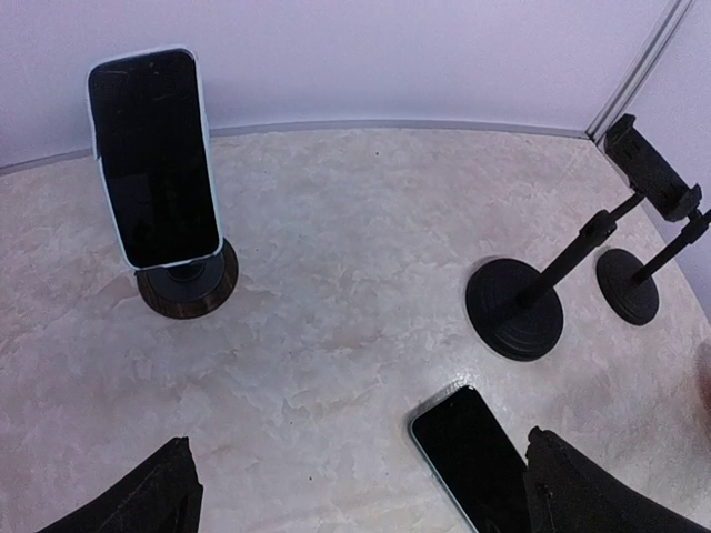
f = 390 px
what depth is the spot at pixel (500, 72) at
[millimetres] Roughly is fine.
Answer: 516 mm
what is distance of the spot at pixel (419, 473) to the camera
[millimetres] Roughly is fine.
Answer: 276 mm
What's the range from the camera to the spot at pixel (63, 232) in millimetres? Roughly is fine.
Answer: 320 mm
what is distance of the spot at pixel (277, 314) to the camera
[millimetres] Roughly is fine.
Answer: 327 mm
Between the spot at pixel (46, 253) and the spot at pixel (500, 72), how far is it in millimetres? Roughly is fine.
Answer: 630 mm
How far are the spot at pixel (419, 473) and the spot at pixel (362, 204) from each other in millimetres? Roughly is fine.
Answer: 270 mm
If I drew a straight line from the spot at pixel (63, 232) to the spot at pixel (311, 255), how long would it be in millimetres? Roughly is fine.
Answer: 259 mm
